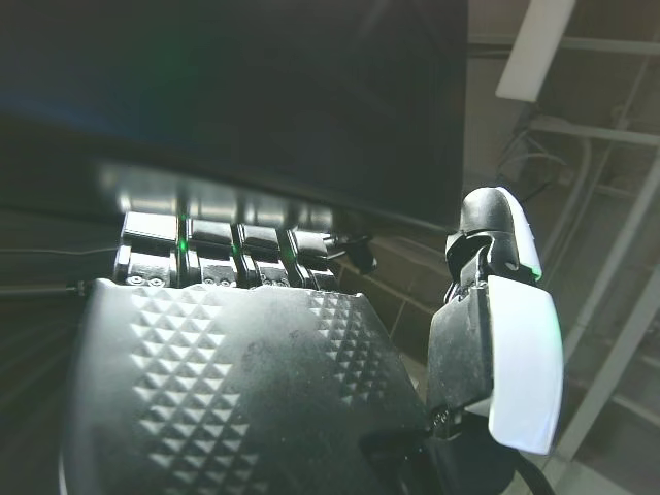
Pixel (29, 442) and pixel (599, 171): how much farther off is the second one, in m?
1.64 m
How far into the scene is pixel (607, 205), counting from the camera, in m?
2.09 m
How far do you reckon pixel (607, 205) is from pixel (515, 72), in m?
1.05 m
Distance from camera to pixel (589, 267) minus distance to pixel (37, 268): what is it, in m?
1.70 m
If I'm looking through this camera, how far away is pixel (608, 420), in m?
2.14 m
